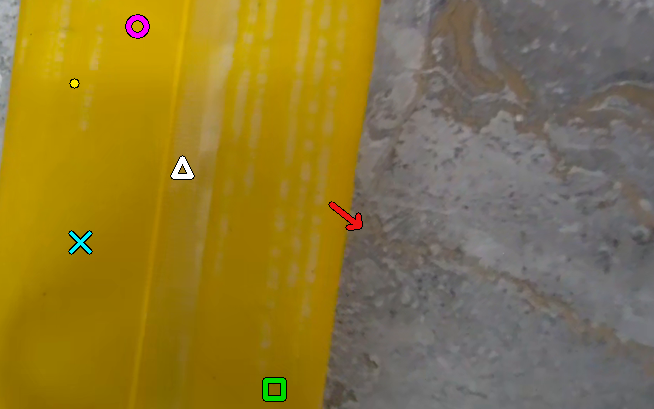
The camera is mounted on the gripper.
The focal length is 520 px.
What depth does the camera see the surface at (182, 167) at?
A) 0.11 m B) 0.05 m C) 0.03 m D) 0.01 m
A

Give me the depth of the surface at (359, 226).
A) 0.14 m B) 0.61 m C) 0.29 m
A

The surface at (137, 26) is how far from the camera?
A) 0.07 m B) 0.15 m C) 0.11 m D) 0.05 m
C

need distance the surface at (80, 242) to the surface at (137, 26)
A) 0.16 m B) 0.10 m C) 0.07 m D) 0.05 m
D

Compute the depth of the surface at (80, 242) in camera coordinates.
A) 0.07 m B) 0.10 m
B

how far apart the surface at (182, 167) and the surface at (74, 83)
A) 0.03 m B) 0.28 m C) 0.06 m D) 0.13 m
A

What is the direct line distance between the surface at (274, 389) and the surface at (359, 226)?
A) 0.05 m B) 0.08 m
A

